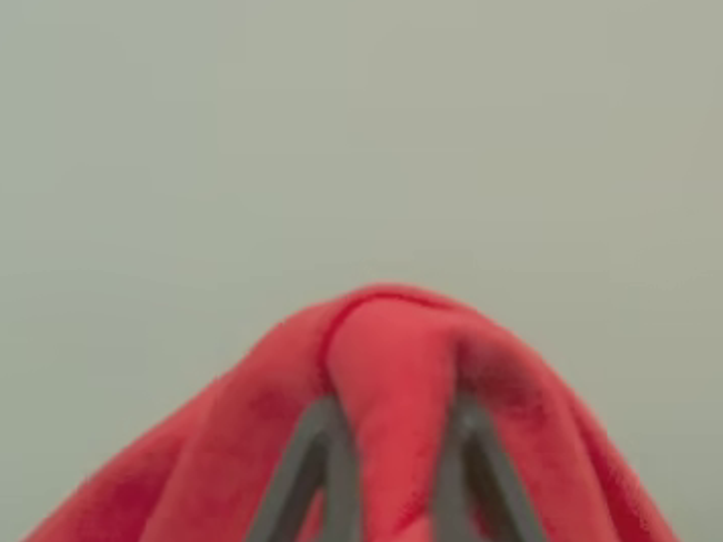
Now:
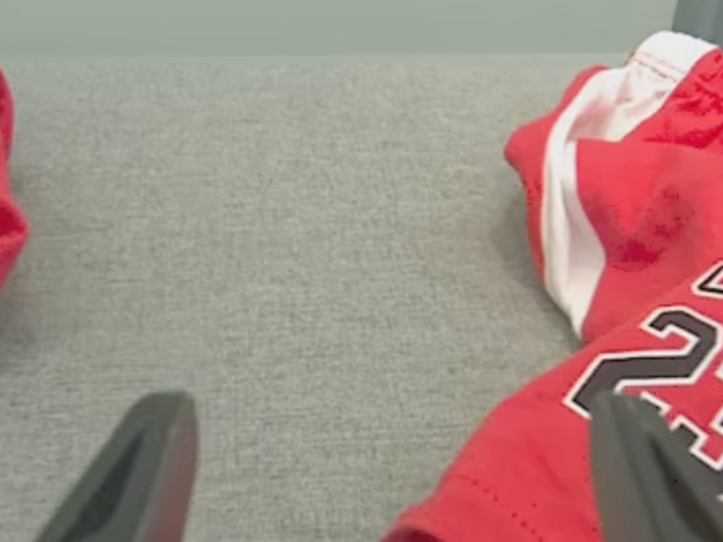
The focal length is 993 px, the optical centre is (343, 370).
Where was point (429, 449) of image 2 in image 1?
out of view
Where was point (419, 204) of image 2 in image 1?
out of view
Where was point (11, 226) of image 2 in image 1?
out of view
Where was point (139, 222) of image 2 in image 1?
out of view
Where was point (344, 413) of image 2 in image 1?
out of view
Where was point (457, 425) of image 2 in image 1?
out of view
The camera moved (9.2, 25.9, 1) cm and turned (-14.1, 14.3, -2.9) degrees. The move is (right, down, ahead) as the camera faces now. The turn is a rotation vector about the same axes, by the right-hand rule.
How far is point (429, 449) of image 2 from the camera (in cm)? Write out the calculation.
Match in image 1: out of view, so can't triangulate
Depth by eye ~ 22.4 cm
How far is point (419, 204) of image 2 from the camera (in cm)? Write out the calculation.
Match in image 1: out of view, so can't triangulate
Depth by eye ~ 30.0 cm
